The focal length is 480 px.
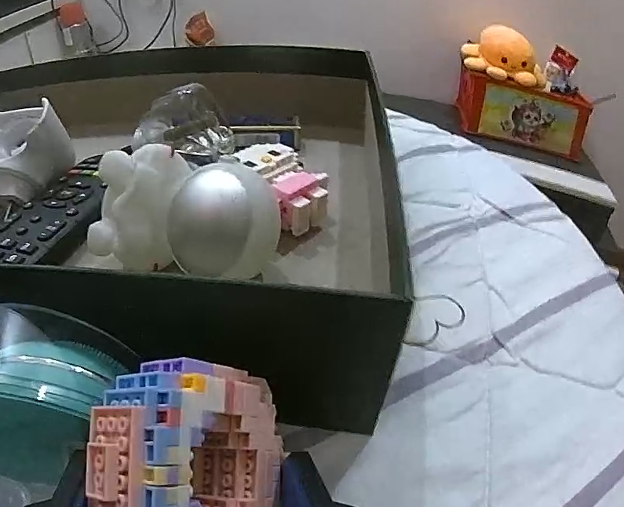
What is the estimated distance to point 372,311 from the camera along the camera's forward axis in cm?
11.2

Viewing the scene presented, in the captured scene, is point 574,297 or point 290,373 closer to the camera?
point 290,373

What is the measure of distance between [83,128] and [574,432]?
13.57 inches

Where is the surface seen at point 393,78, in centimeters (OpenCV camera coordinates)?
(25.0, -49.7, 130.7)

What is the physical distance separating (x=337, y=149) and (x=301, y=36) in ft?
3.682

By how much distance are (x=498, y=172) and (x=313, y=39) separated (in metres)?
1.130

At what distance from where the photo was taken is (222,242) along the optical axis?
0.551ft

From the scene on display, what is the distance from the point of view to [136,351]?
0.125 m

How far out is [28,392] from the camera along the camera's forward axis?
0.096m

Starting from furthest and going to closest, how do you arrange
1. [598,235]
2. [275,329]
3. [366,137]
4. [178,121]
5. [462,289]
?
[598,235]
[366,137]
[178,121]
[462,289]
[275,329]

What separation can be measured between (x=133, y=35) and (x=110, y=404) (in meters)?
1.473

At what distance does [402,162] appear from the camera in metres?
0.279

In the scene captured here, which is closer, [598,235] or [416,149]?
[416,149]

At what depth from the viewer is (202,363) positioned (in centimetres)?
10.5

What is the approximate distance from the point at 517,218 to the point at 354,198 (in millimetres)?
90

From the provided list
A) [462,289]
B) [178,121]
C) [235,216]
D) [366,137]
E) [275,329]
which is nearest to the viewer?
[275,329]

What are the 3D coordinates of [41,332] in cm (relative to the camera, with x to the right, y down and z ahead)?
(-6.9, 1.9, 11.0)

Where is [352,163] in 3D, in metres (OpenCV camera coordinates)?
(0.025, -0.052, 0.279)

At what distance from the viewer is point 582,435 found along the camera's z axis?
0.478 ft

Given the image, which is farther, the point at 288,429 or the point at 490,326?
the point at 490,326

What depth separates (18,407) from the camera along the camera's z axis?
94 millimetres

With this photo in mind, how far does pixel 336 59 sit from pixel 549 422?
24.0cm

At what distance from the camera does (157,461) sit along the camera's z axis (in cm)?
8.3
